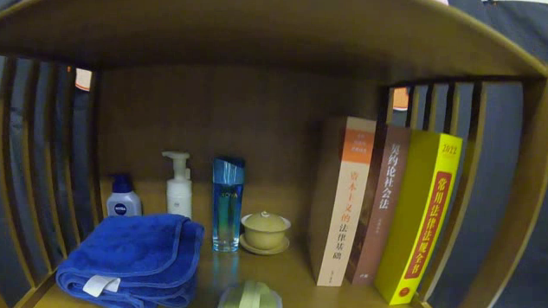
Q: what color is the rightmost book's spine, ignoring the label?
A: Yellow
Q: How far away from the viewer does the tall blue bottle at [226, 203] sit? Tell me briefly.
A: Maybe 18.1 inches.
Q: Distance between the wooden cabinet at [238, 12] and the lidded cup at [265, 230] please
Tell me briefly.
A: Looks like 14.4 inches.
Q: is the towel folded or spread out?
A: It's folded into a stacked bundle.
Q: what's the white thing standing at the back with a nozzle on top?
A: It's a pump bottle.
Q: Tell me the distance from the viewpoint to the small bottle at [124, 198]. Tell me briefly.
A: I'd estimate 17.7 inches.
